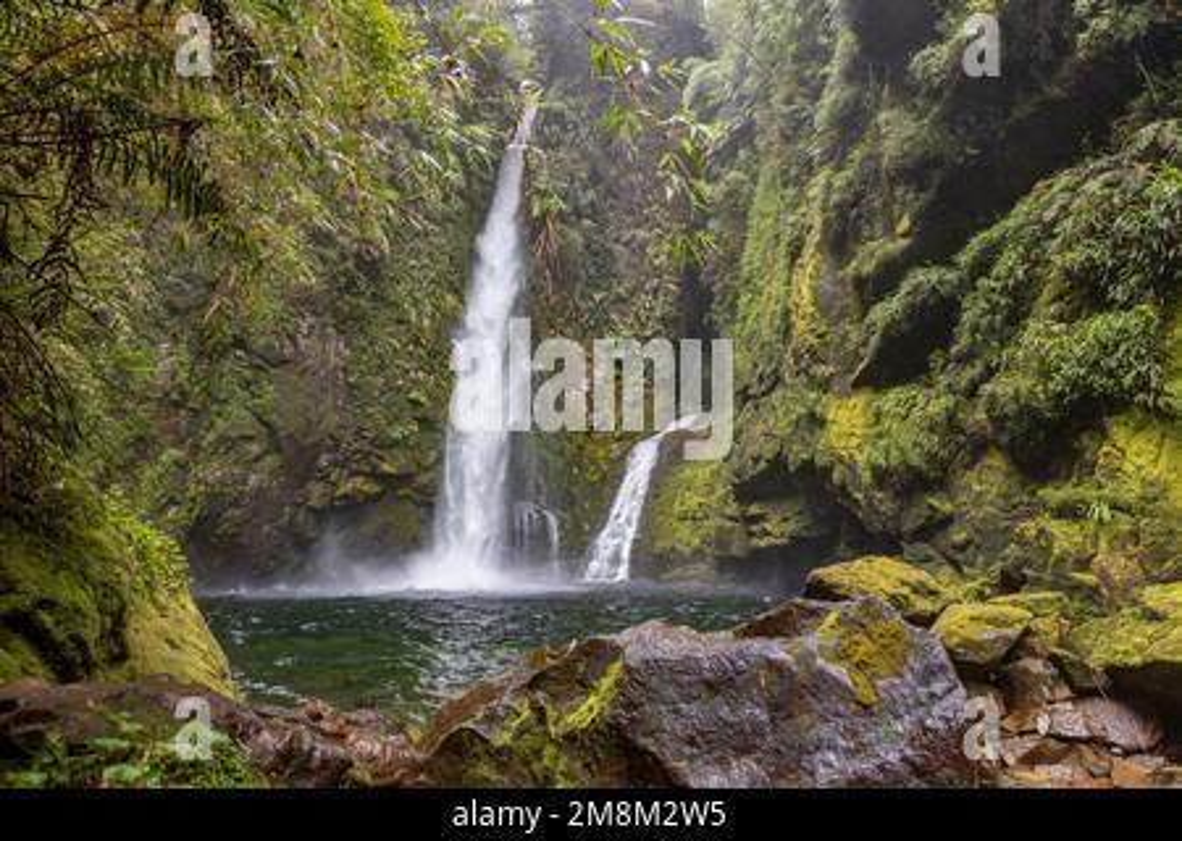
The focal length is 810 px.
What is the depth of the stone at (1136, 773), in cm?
382.2
